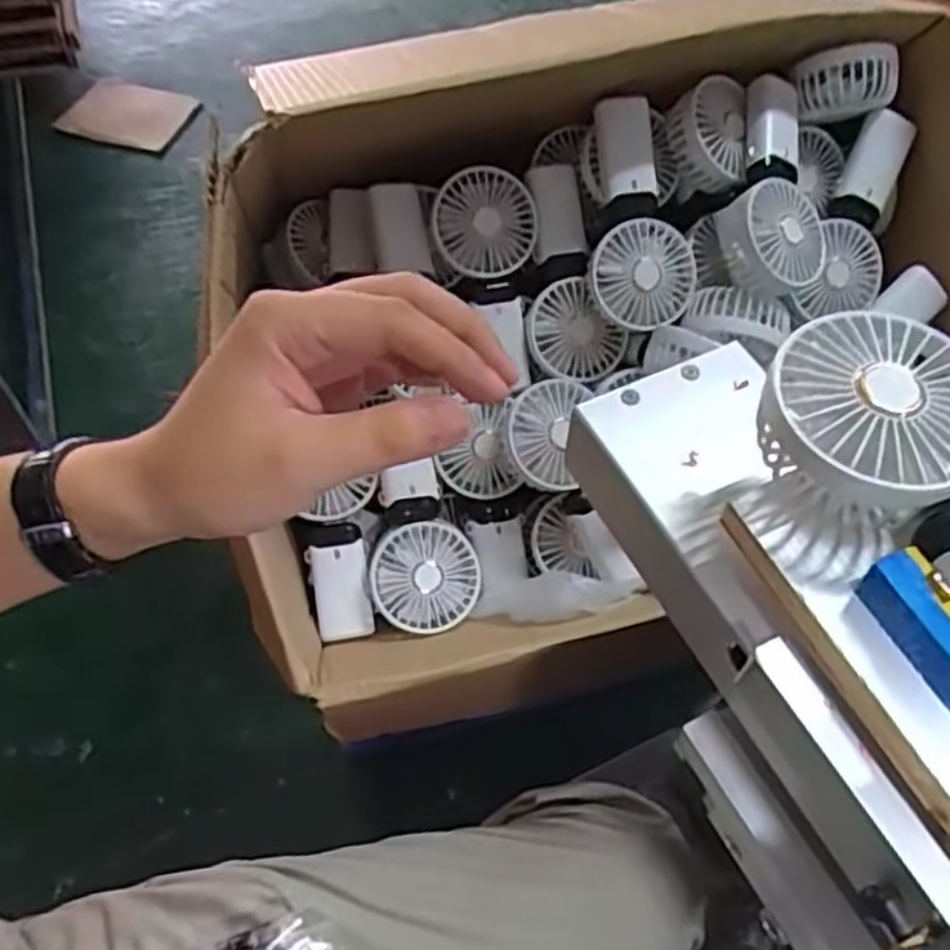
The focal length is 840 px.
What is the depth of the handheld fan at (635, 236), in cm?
70.0
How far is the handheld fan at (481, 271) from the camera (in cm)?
72.5
